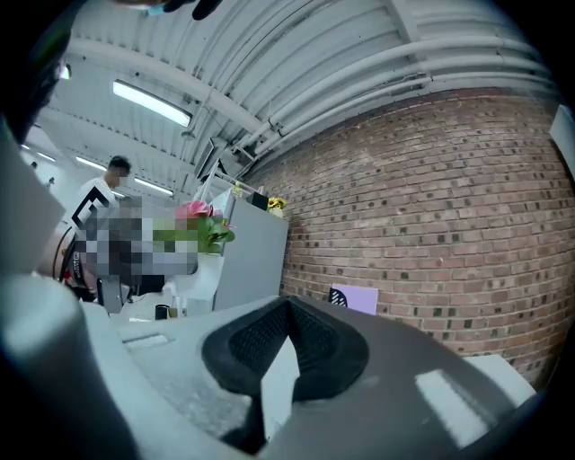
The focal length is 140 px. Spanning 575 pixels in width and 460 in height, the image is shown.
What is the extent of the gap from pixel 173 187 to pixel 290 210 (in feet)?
14.74

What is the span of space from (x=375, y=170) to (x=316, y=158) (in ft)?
2.00

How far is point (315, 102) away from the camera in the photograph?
1.08 m

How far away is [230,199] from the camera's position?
29.88 inches

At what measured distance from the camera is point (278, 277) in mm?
1012

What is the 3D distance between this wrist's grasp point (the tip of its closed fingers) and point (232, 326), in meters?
0.05

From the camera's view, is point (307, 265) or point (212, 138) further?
point (212, 138)

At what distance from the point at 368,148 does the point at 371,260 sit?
847 millimetres

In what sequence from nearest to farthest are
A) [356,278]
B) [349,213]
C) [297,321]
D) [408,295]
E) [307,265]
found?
[297,321] → [408,295] → [356,278] → [349,213] → [307,265]

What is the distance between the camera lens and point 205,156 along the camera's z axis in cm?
197.1

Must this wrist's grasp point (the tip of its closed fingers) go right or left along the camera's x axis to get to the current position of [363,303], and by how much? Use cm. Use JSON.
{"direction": "right", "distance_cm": 38.9}

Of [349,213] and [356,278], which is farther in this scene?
[349,213]

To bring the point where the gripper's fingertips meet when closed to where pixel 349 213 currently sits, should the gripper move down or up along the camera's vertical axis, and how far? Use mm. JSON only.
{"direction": "up", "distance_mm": 156}

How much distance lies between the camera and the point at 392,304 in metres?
0.55

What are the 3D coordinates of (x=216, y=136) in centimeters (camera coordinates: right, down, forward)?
(-119.4, -156.2, 188.2)

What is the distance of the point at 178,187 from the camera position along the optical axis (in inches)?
139.63

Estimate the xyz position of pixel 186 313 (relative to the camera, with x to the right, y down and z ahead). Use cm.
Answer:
(-80.5, 67.3, 82.8)

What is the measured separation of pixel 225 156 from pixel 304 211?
1.68 meters

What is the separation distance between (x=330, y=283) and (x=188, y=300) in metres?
1.07

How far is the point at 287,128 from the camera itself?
1288 millimetres

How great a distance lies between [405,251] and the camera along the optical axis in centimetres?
58.3

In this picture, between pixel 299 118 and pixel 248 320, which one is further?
pixel 299 118

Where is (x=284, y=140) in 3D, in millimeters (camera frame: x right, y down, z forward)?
(-41, -1049, 1454)

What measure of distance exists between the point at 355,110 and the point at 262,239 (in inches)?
60.61

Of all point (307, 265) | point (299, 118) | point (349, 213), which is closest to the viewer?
point (349, 213)

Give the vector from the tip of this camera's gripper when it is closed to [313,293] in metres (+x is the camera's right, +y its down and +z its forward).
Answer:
(0.183, 0.397, 0.775)

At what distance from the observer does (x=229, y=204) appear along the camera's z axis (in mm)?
753
